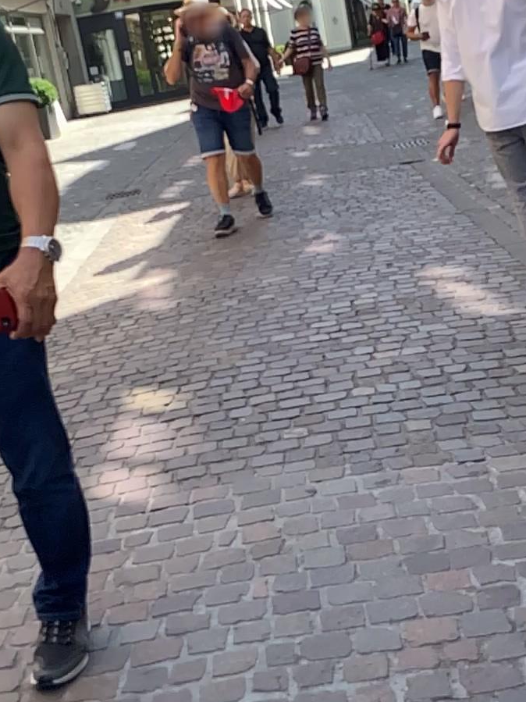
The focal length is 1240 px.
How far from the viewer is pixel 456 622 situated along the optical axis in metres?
2.67

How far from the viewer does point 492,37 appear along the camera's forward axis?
4.60 m

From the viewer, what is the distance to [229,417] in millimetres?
4322

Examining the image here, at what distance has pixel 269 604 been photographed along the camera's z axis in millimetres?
2888

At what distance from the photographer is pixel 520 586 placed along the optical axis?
2775 mm

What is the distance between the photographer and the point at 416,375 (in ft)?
14.6

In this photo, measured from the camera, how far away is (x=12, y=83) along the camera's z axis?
243cm
